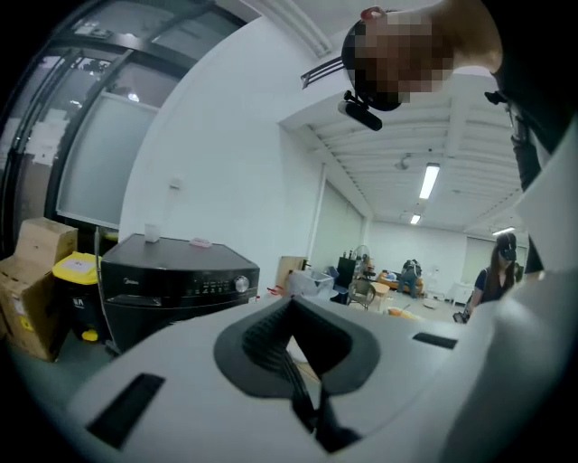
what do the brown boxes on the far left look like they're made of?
cardboard
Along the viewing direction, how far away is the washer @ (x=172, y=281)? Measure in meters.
0.32m
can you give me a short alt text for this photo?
a fisheye view from a gripper in a bright white room, with a person leaning in overhead and someone else in the background.
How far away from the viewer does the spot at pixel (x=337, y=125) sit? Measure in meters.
1.50m
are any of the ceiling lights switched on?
yes, they're lit
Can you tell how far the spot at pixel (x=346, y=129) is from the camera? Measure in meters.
1.53m
